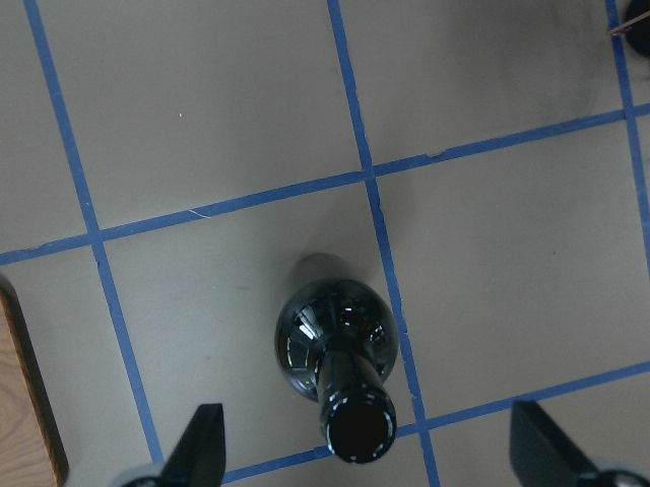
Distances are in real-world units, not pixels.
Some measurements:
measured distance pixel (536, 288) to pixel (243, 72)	32.6 centimetres
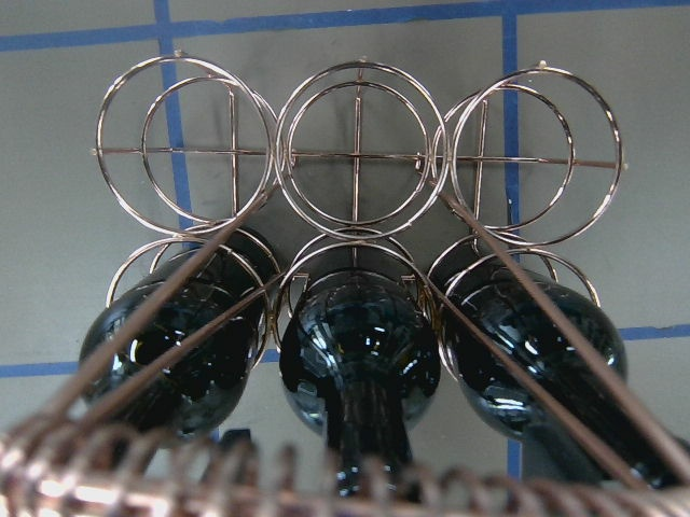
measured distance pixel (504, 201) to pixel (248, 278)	19.7 centimetres
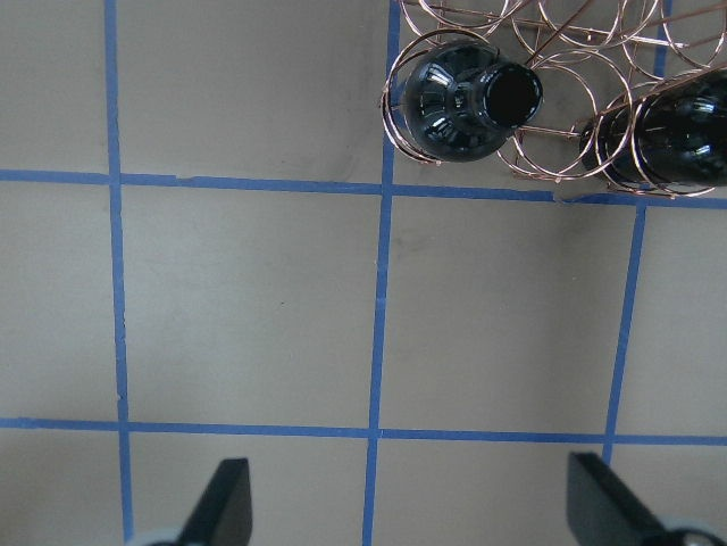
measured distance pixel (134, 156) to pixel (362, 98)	21.0 centimetres
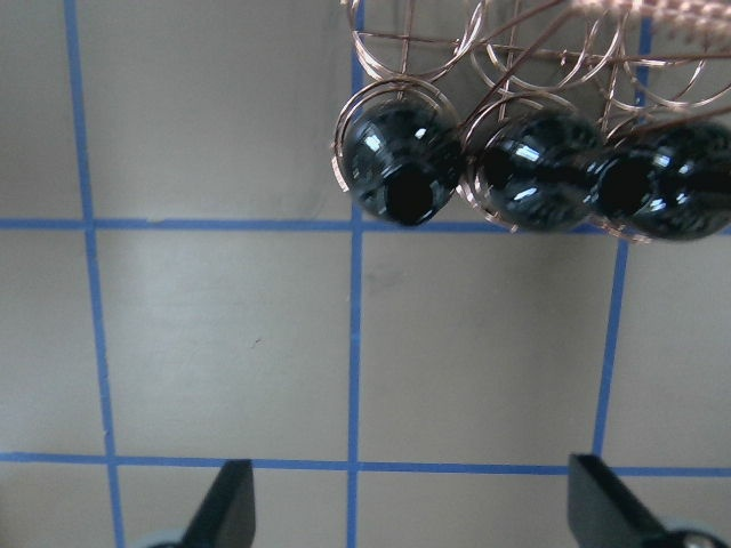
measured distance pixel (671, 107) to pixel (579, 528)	42.2 centimetres
